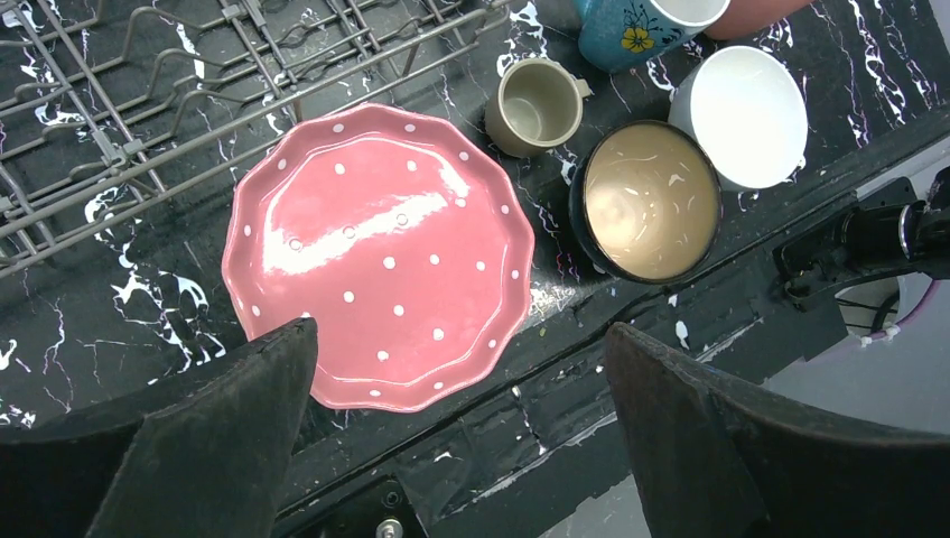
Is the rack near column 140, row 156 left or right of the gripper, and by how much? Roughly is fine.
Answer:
Left: 22 cm.
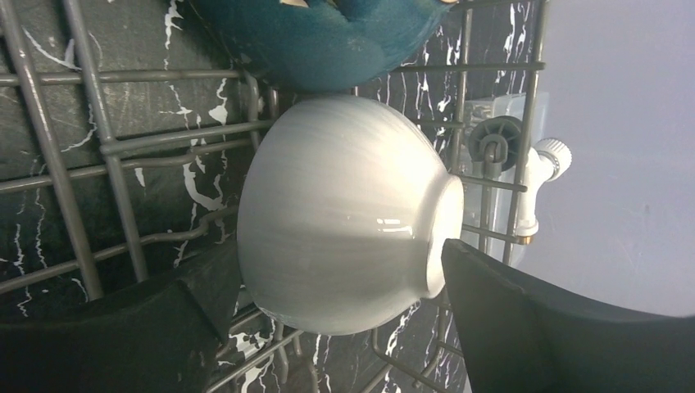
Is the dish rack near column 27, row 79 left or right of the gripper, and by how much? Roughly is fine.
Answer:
Left: 8 cm.
